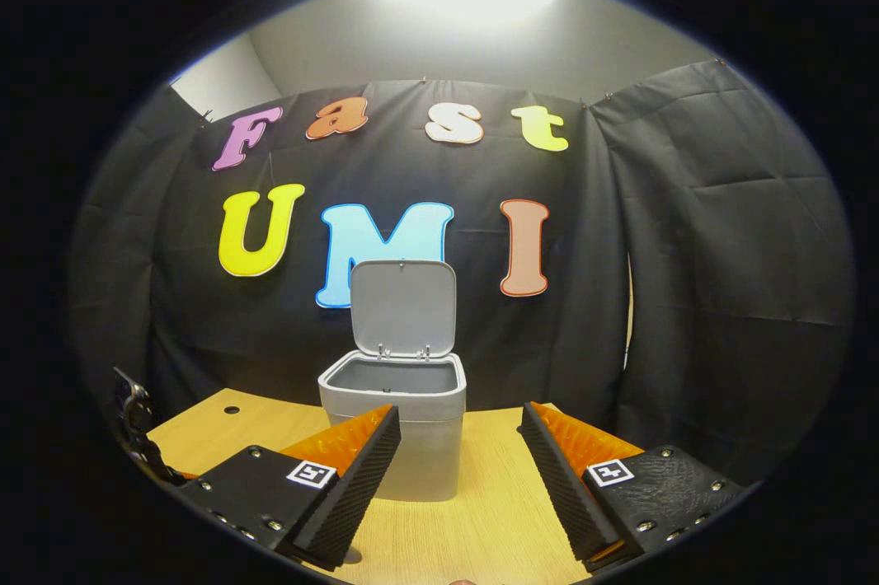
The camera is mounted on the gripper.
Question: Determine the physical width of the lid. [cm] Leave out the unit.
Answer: 19.4

